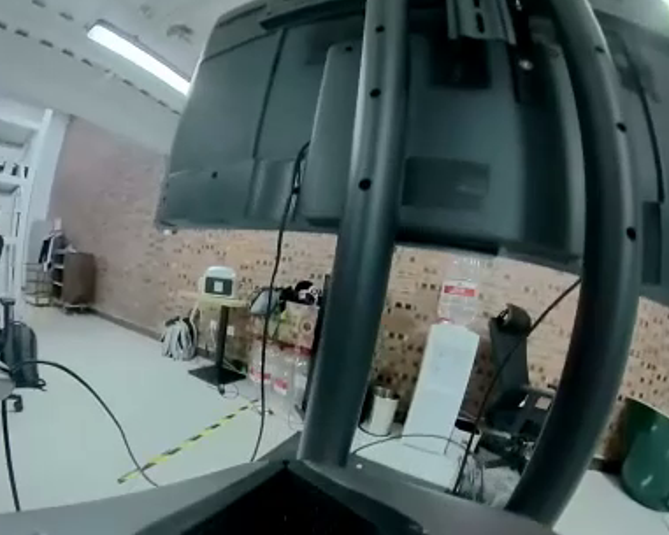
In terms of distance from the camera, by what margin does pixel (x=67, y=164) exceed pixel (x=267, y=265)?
6.1ft
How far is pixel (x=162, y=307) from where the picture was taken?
9.3ft
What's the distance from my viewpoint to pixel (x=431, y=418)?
5.1ft
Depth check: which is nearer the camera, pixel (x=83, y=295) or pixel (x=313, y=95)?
Pixel (x=313, y=95)
